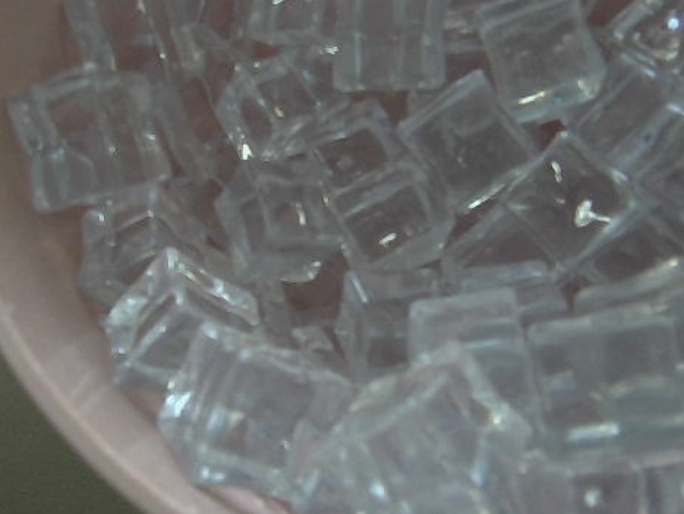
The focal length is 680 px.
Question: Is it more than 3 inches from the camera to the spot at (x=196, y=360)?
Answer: yes

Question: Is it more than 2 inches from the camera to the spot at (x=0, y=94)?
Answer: yes

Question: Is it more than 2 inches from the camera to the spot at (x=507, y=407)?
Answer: yes

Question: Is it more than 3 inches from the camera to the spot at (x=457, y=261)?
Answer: yes

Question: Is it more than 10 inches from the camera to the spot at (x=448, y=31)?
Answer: no

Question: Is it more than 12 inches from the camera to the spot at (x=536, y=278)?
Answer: no

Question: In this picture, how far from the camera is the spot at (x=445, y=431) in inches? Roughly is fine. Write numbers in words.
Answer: four inches

